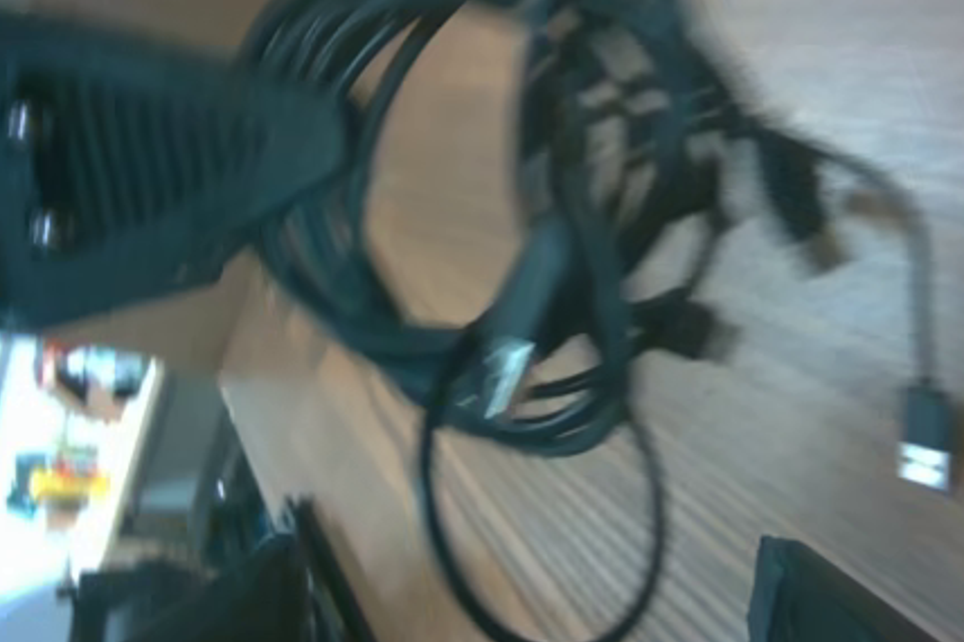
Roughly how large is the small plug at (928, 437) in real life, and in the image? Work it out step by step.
Physical span: about 3.0 cm
Endpoints: (924, 486), (933, 385)
Span in pixels = sqrt((933 - 924)^2 + (486 - 385)^2) = 101 px
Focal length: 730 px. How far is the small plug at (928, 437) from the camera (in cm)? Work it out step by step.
Distance = focal length * physical span / span in pixels = 730 * 3.0 / 101 = 21.7 cm
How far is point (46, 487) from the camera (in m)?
2.027
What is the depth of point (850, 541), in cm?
23.2
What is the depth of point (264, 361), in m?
0.773
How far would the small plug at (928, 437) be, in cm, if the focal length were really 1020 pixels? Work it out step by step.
Distance = focal length * physical span / span in pixels = 1020 * 3.0 / 101 = 30.3 cm
